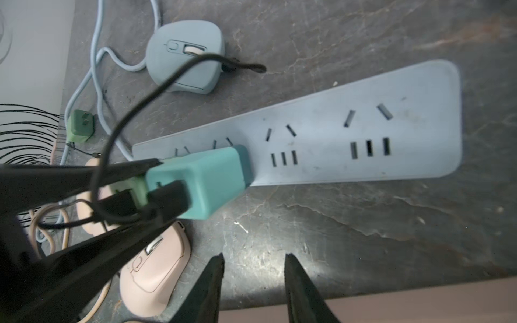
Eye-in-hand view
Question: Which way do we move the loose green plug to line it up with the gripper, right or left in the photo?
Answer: Right.

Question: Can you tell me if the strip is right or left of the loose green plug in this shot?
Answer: Right.

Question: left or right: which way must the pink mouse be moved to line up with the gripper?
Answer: Right.

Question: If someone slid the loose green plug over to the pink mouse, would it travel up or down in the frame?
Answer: Down.

